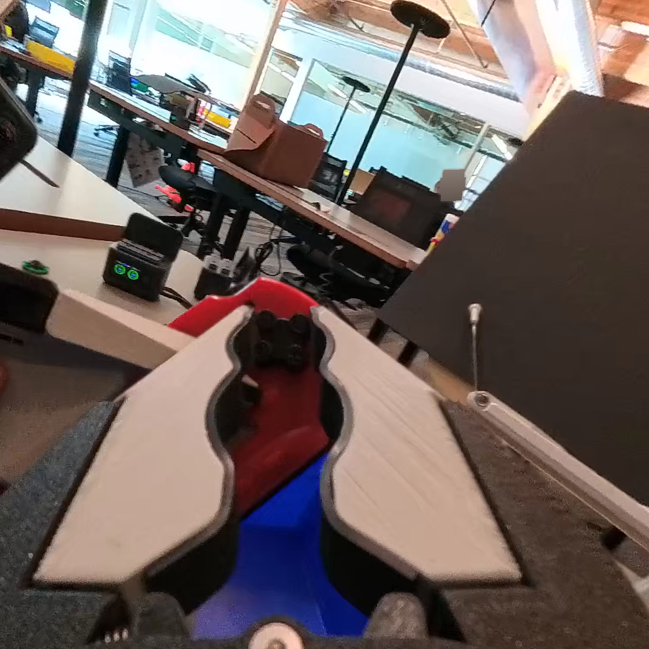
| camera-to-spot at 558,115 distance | 19 inches. |
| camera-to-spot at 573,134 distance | 18 inches. |
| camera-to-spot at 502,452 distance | 3 inches. |
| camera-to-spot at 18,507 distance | 3 inches. |
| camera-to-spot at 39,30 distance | 180 inches. |
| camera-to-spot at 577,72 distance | 198 inches. |
